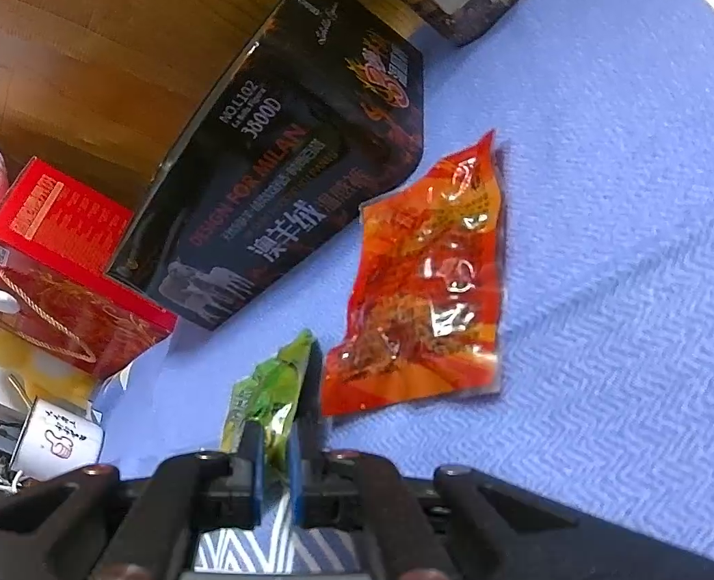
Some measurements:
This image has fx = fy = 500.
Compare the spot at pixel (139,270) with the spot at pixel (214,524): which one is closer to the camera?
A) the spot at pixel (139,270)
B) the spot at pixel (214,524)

B

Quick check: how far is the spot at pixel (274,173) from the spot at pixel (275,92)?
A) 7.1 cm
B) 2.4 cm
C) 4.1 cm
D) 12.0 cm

C

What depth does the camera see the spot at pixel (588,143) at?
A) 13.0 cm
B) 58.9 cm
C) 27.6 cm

A

